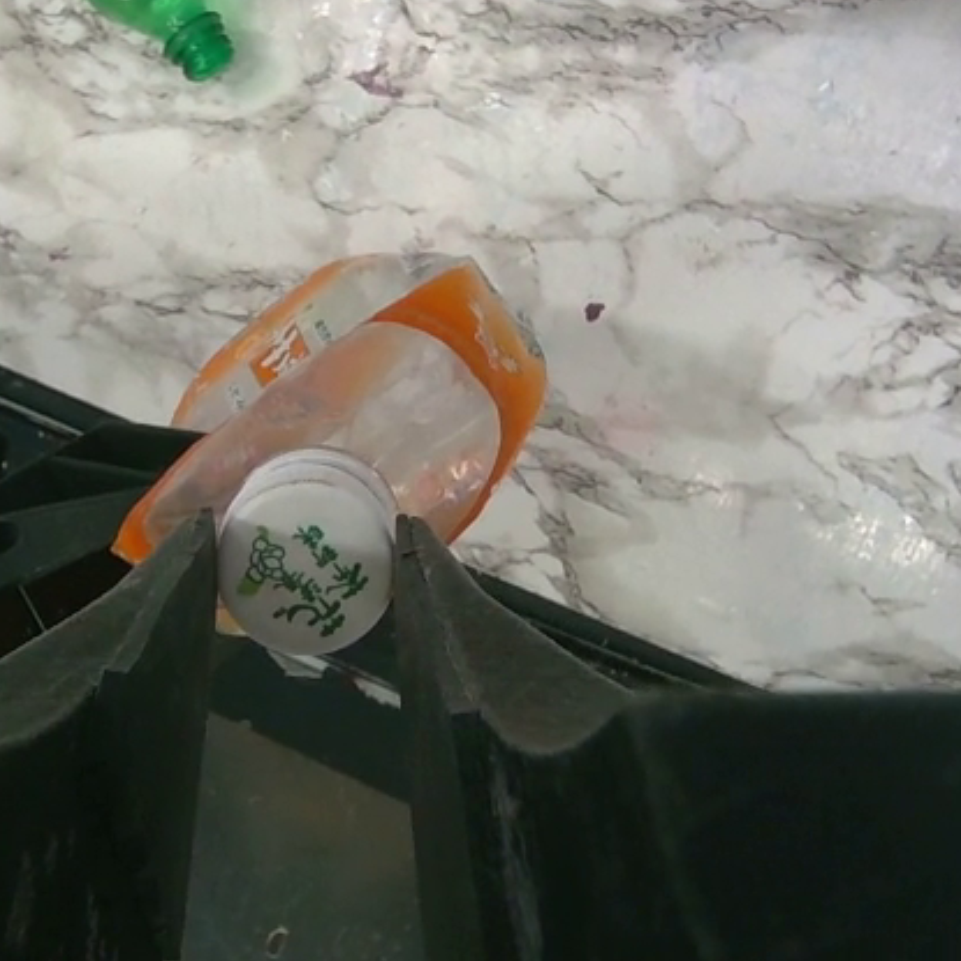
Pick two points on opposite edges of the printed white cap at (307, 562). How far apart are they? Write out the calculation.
Physical size ≈ 3.4 cm
Edges: (307, 450), (307, 656)
Size in the image = 656 − 450 = 206 px
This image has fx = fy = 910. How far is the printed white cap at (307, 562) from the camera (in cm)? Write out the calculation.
Distance = focal length × physical size ÷ size in the image = 910 × 3.4 ÷ 206 = 15.0 cm
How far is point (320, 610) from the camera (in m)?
0.147
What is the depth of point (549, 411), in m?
0.429
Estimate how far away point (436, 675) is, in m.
0.085
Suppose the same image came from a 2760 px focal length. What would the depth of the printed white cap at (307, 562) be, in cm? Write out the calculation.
Distance = focal length × physical size ÷ size in the image = 2760 × 3.4 ÷ 206 = 45.6 cm
